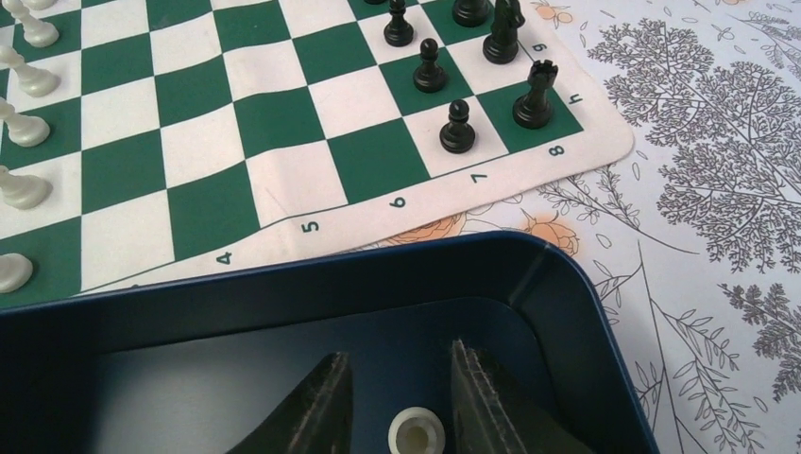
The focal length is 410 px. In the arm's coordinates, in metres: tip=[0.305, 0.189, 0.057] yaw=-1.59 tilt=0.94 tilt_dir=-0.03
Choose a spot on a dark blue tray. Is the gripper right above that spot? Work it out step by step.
Dark blue tray: pixel (151, 369)
Spot straight below the gripper: (410, 397)
Gap right in the image ~ -0.092 m
Gap up in the image ~ 0.008 m
Image right, in the arm's axes = (cos(yaw), sin(yaw)) = (cos(-1.59), sin(-1.59)) = (-0.019, -1.000)
Image up, in the arm's axes = (-sin(yaw), cos(yaw)) = (1.000, -0.019)
Move = gap right * image right + gap up * image up = -0.092 * (-0.019, -1.000) + 0.008 * (1.000, -0.019) = (0.010, 0.092) m
Goal = tip + move = (0.305, 0.189) + (0.010, 0.092) = (0.315, 0.281) m
Distance to move = sqrt(0.010**2 + 0.092**2) = 0.093 m
Lined up (within 0.02 m)? 0.093 >= 0.02, so no
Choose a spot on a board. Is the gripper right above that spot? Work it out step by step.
Board: pixel (240, 153)
Spot straight below the gripper: (410, 397)
Gap right in the image ~ -0.077 m
Gap up in the image ~ 0.103 m
Image right, in the arm's axes = (cos(yaw), sin(yaw)) = (cos(-1.59), sin(-1.59)) = (-0.019, -1.000)
Image up, in the arm's axes = (-sin(yaw), cos(yaw)) = (1.000, -0.019)
Move = gap right * image right + gap up * image up = -0.077 * (-0.019, -1.000) + 0.103 * (1.000, -0.019) = (0.104, 0.075) m
Goal = tip + move = (0.305, 0.189) + (0.104, 0.075) = (0.409, 0.264) m
Distance to move = sqrt(0.104**2 + 0.075**2) = 0.128 m
Lined up (within 0.02 m)? 0.128 >= 0.02, so no
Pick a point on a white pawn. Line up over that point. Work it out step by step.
White pawn: pixel (40, 30)
Spot straight below the gripper: (410, 397)
Gap right in the image ~ -0.203 m
Gap up in the image ~ 0.184 m
Image right, in the arm's axes = (cos(yaw), sin(yaw)) = (cos(-1.59), sin(-1.59)) = (-0.019, -1.000)
Image up, in the arm's axes = (-sin(yaw), cos(yaw)) = (1.000, -0.019)
Move = gap right * image right + gap up * image up = -0.203 * (-0.019, -1.000) + 0.184 * (1.000, -0.019) = (0.188, 0.200) m
Goal = tip + move = (0.305, 0.189) + (0.188, 0.200) = (0.493, 0.389) m
Distance to move = sqrt(0.188**2 + 0.200**2) = 0.274 m
Lined up before the move (within 0.02 m)? 0.274 >= 0.02, so no
